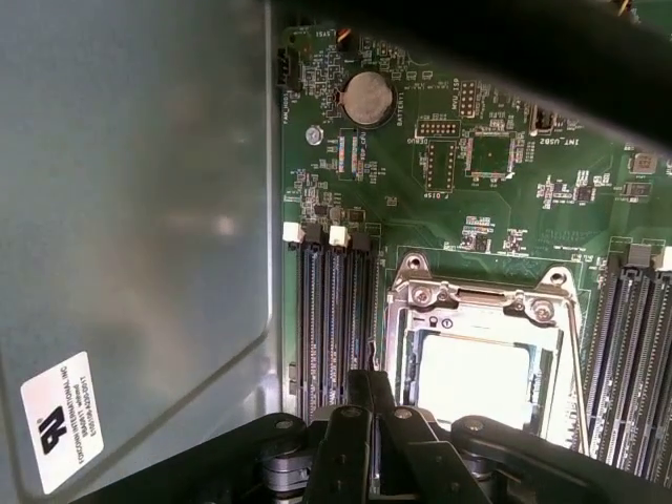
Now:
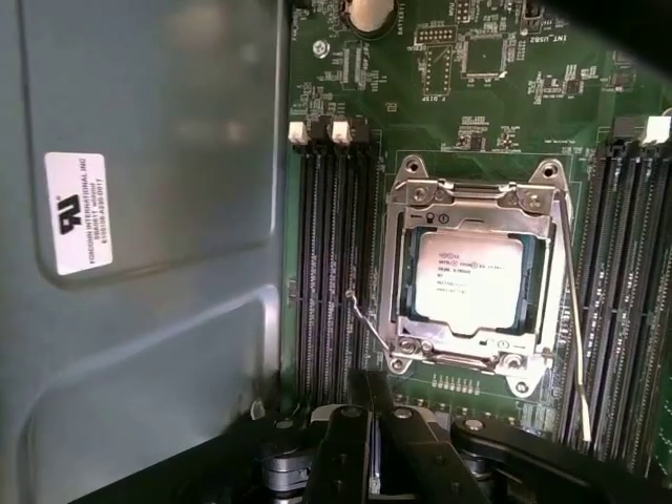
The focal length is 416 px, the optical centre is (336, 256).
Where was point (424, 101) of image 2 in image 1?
[426, 197]
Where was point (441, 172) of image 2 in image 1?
[444, 271]
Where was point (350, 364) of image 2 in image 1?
hidden
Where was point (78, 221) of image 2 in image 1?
[63, 430]
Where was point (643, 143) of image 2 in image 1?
[659, 269]
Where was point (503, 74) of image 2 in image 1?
[510, 175]
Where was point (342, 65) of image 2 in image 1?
[338, 154]
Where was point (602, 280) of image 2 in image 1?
[610, 388]
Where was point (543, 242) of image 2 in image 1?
[550, 352]
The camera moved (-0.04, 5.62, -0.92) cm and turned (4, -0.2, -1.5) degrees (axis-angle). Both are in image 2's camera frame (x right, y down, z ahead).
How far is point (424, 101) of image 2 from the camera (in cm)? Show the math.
In image 1: (426, 197)
Lens distortion: small
With the camera's turn undone = (426, 197) rotated by (-4, 0.2, 1.5) degrees = (428, 229)
Disparity in y = 229 − 101 = 128 px
Pixels from centre = 229 − 256 = -27 px
Depth = (focal length × move down − pixels from centre × move ahead) ÷ disparity = (416 × 5.62 − (-27) × (-0.92)) ÷ 128 = (2337.92 − 24.84) ÷ 128 = 2313.08 ÷ 128 = 18.1 cm
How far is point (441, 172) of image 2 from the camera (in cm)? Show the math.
In image 1: (444, 271)
Lens distortion: small
With the camera's turn undone = (444, 271) rotated by (-4, 0.2, 1.5) degrees = (445, 303)
Disparity in y = 303 − 172 = 131 px
Pixels from centre = 303 − 256 = 47 px
Depth = (focal length × move down − pixels from centre × move ahead) ÷ disparity = (416 × 5.62 − 47 × (-0.92)) ÷ 131 = (2337.92 − (-43.24)) ÷ 131 = 2381.16 ÷ 131 = 18.2 cm
